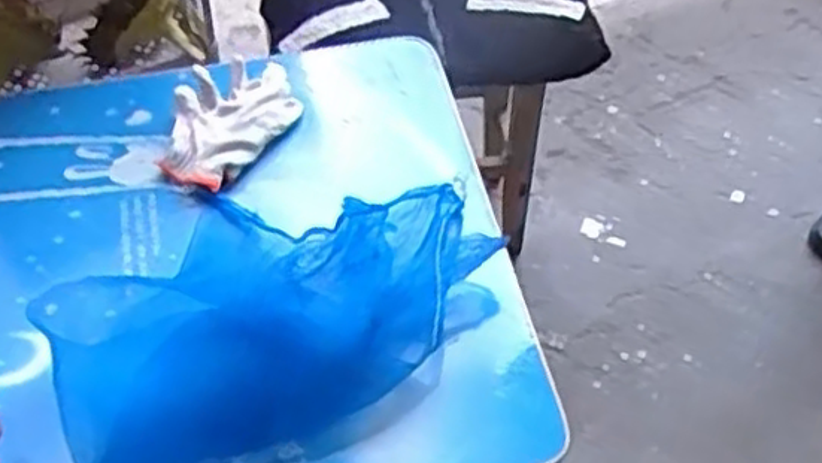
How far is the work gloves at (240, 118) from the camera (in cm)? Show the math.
Edge pixels: (174, 112), (303, 112)
True span: about 14.6 cm
Apparent span = 303 - 174 = 129 px
Focal length: about 970 px
Distance = focal length * true span / apparent span = 970 * 14.6 / 129 = 109.8 cm
